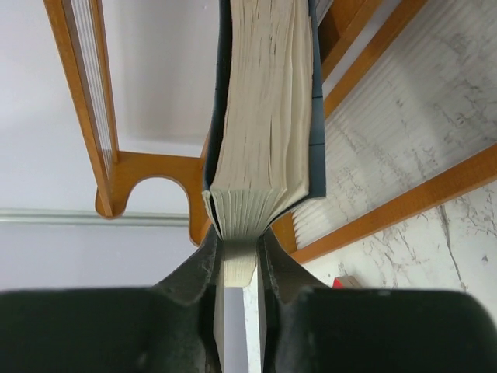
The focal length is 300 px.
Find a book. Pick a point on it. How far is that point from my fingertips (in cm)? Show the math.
Where the fingertips would meet: at (243, 229), depth ~ 14.9 cm
Book: at (265, 159), depth ~ 10.0 cm
Ahead = object depth - fingertip depth = 10.0 - 14.9 = -4.9 cm
Right of the fingertips ~ 0.8 cm
Down from the fingertips ~ -3.0 cm
Distance = sqrt(ahead**2 + right**2 + down**2) = sqrt((-4.9)**2 + 0.8**2 + (-3.0)**2) = 5.8 cm
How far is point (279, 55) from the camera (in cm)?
10.9
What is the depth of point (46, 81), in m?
0.367
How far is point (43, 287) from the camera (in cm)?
68.0
